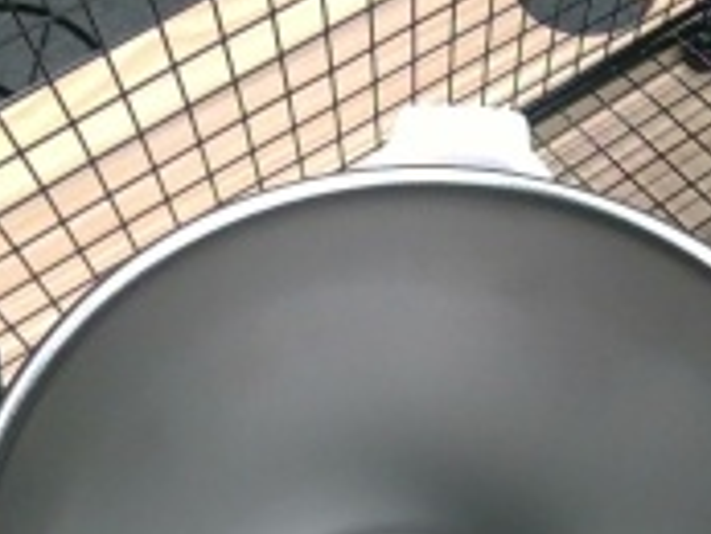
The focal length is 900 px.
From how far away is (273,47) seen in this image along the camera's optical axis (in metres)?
0.327

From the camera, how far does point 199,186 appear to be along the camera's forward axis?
0.293 m

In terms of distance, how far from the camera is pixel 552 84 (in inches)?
11.99

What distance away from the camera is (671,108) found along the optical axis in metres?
0.297

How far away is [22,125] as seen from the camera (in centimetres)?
31.4

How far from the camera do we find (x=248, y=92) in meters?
0.314

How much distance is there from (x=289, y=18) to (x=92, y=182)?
95 mm

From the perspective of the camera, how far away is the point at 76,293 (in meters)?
0.278

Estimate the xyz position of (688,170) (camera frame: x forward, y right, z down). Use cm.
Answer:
(28.4, 10.3, -3.0)

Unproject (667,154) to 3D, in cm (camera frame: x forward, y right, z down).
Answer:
(28.7, 9.8, -3.5)

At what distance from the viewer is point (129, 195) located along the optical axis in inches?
11.59
